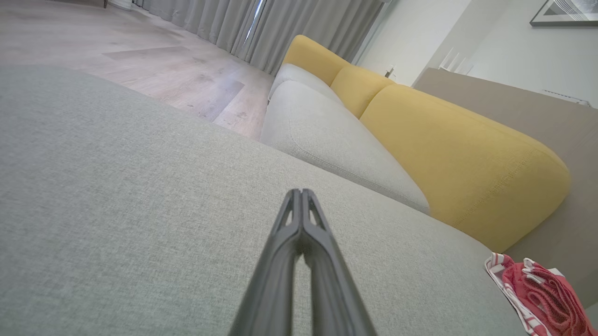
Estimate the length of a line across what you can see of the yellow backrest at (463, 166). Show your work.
Real size: about 110.7 cm
Endpoints: (364, 111), (549, 214)
Size in the image = sqrt((549 - 364)^2 + (214 - 111)^2) = 212 px
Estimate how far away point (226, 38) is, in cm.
314.1
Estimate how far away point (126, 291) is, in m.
0.13
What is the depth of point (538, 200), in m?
0.68
